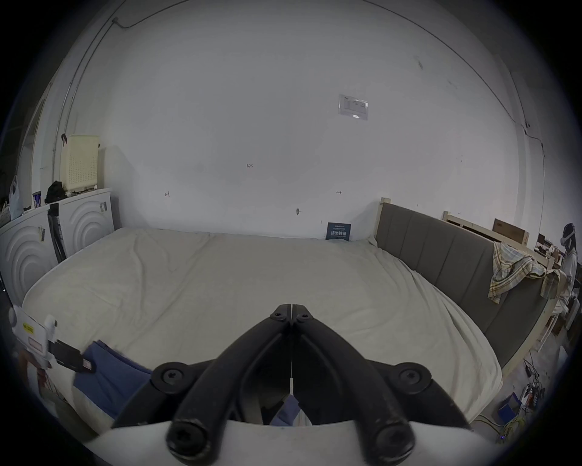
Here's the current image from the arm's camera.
For this image, determine the depth of the spot at 294,191.
111.8 centimeters
I'm trying to figure out if the spot at 415,285 or the spot at 413,190 is closer to the camera. Which?
the spot at 415,285
The spot at 182,225 nearer to the lens than the spot at 249,261? Reply YES or NO.
NO
For this image, determine the depth of the spot at 327,167.
108.1 centimeters
Depth of the spot at 310,238 from the viewer?
122.2 centimeters
